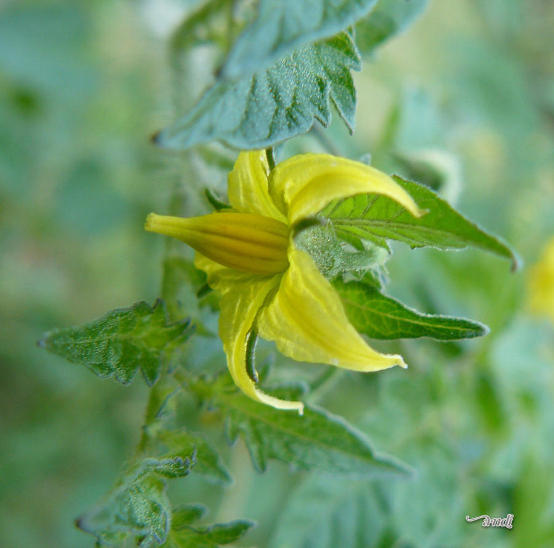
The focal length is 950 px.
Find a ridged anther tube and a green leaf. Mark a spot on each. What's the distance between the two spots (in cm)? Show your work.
Ridged anther tube: at (231, 238), depth ≈ 6.2 cm
Green leaf: at (294, 434), depth ≈ 7.4 cm
Offset across the image ≈ 1.5 cm
Depth offset = 7.4 - 6.2 = 1.2 cm
Straight-line distance = sqrt(offset across the image^2 + depth offset^2) = sqrt(1.5^2 + 1.2^2) = 1.9 cm
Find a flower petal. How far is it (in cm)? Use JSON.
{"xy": [241, 322], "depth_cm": 6.3}
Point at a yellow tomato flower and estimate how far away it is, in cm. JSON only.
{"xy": [278, 266], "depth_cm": 6.2}
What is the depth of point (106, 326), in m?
0.065
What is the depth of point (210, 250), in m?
0.063
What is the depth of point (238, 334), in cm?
6.2
